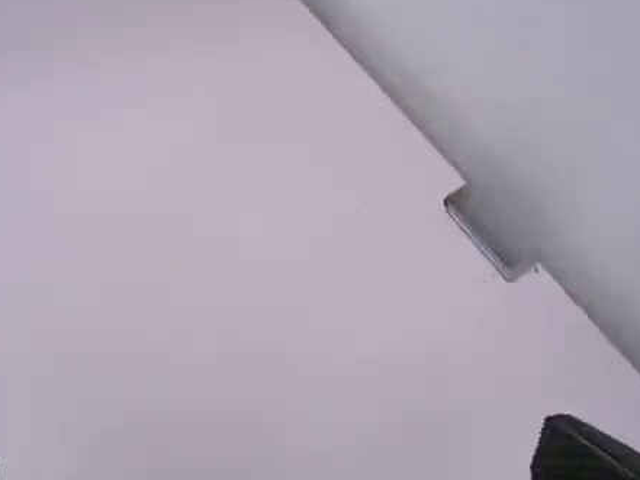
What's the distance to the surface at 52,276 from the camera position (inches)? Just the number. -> 10.3
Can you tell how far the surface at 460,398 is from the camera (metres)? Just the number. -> 0.305
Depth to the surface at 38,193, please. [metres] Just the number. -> 0.279
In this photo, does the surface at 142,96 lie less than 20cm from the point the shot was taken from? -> No.
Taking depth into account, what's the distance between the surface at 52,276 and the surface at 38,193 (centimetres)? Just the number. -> 4.8
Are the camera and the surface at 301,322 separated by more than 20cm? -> Yes.
